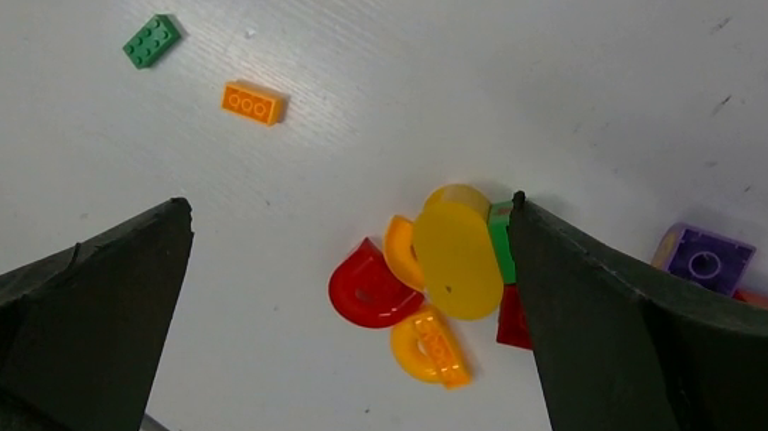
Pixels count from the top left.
A tool is carried from the purple brick at [706, 259] straight over to the green brick at [160, 34]. Does it head left or right in the picture?
Left.
Copying the photo's arrangement of the green brick at [160, 34] and the purple brick at [706, 259] onto a shelf, which side would the purple brick at [706, 259] occupy, right or left?
Right.
